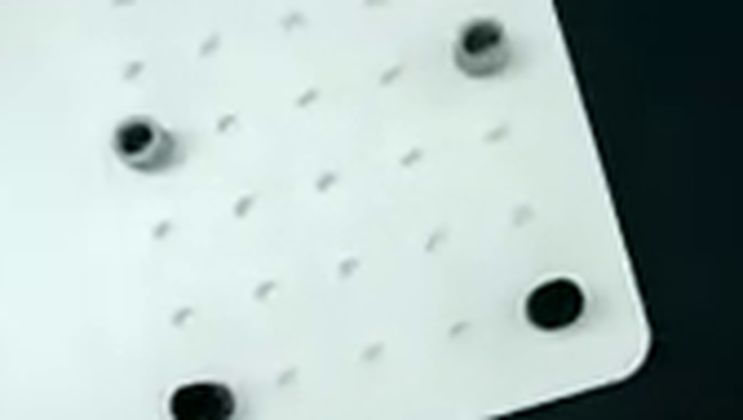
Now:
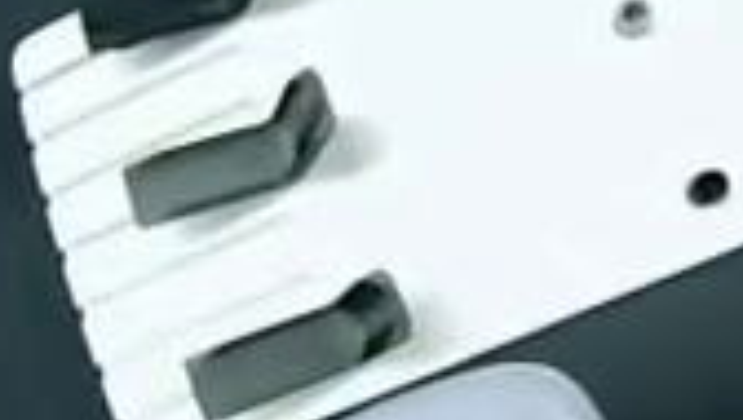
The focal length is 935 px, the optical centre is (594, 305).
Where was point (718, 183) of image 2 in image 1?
[216, 400]
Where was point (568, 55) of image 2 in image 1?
[57, 195]
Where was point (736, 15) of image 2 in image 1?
[290, 145]
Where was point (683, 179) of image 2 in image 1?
[168, 390]
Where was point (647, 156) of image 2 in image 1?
[126, 352]
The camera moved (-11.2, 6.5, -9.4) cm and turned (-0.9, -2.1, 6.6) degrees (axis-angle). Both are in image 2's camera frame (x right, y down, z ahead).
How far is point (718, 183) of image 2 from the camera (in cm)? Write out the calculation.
Match in image 1: (216, 400)
Lens distortion: too large to triangulate
Depth ~ 28.7 cm
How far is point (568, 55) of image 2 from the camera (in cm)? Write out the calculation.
Match in image 1: (57, 195)
Lens distortion: too large to triangulate
Depth ~ 29.0 cm
